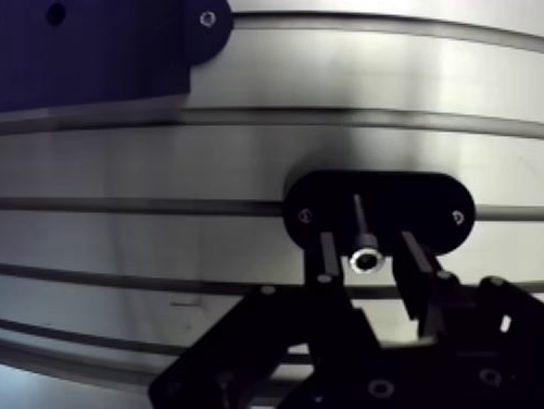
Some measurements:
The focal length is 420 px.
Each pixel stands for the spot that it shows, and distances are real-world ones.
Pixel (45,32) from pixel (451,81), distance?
7.6 inches
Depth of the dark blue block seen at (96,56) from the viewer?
5.5 inches
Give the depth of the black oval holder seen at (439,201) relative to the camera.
8.1 inches
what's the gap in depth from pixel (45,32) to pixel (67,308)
4.8 inches
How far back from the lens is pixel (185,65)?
7.8 inches
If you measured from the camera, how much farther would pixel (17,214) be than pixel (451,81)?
1.8 inches
